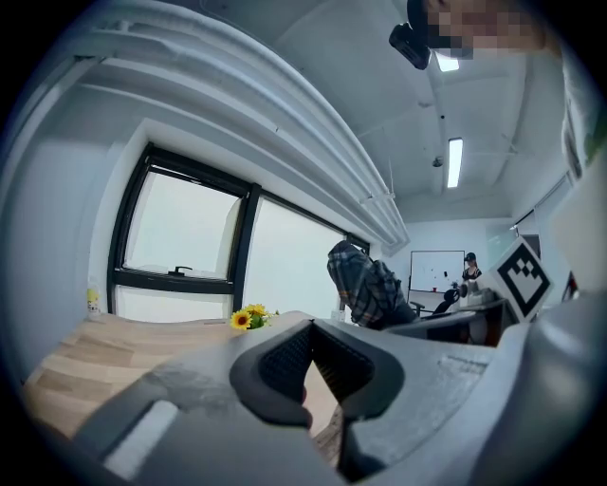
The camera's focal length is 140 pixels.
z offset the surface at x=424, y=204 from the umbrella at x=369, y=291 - 2.8 m
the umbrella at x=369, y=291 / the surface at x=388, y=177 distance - 3.4 m
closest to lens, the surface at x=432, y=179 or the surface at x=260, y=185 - the surface at x=260, y=185
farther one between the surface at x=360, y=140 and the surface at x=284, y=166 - the surface at x=360, y=140
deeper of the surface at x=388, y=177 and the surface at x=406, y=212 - the surface at x=406, y=212
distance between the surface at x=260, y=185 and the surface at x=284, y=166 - 0.3 m
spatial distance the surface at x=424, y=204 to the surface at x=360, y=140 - 2.4 m
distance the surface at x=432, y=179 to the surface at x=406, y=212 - 1.1 m
